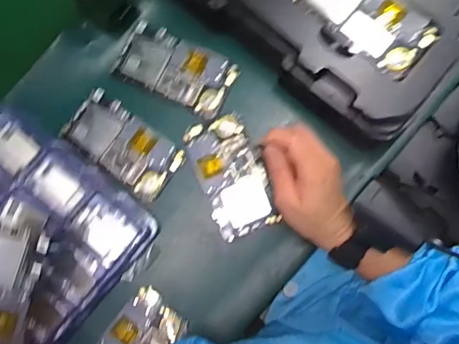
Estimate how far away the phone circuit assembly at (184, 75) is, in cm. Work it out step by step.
Edge pixels: (126, 43), (226, 95)
True size ≈ 12.3 cm
Size in the image = √((226 − 126)² + (95 − 43)²) = 113 px
Focal length ≈ 460 px
Depth = focal length × true size / size in the image = 460 × 12.3 / 113 = 50.1 cm
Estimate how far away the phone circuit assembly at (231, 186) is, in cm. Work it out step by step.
Edge pixels: (211, 121), (254, 230)
True size ≈ 12.5 cm
Size in the image = √((254 − 211)² + (230 − 121)²) = 117 px
Depth = focal length × true size / size in the image = 460 × 12.5 / 117 = 49.1 cm
